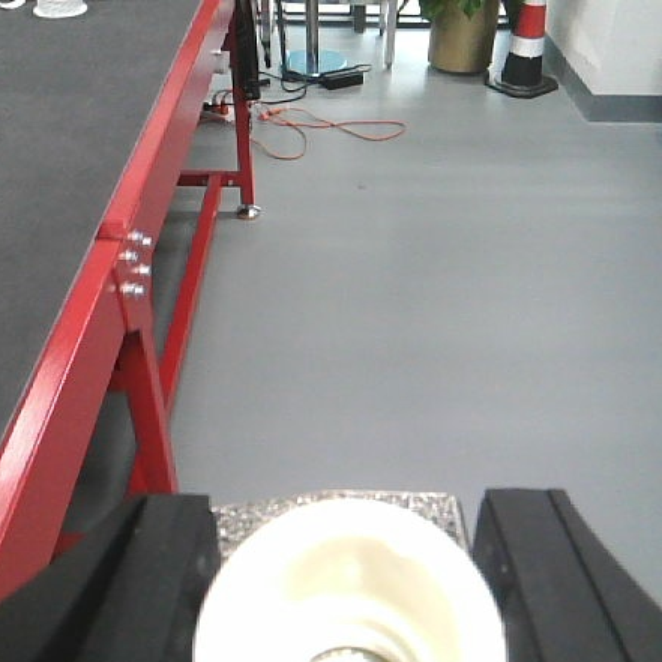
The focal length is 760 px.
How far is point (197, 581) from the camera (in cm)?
10.8
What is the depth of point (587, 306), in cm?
204.4
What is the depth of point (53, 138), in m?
1.02
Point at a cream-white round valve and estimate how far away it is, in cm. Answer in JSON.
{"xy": [352, 599], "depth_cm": 13.8}
